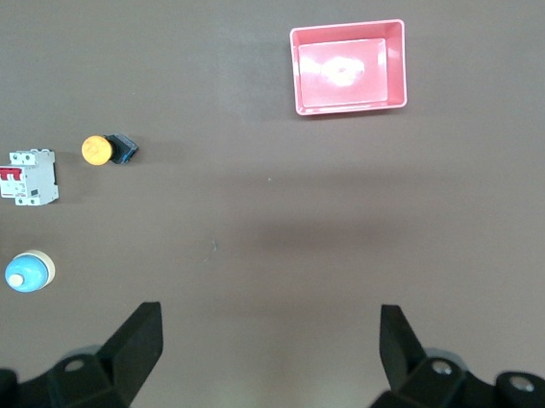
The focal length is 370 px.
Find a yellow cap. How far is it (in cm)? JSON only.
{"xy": [97, 151], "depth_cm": 48.4}
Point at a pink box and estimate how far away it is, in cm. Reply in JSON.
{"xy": [349, 67], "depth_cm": 54.2}
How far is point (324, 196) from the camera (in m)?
0.58
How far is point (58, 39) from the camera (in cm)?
53.6
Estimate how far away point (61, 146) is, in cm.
56.3
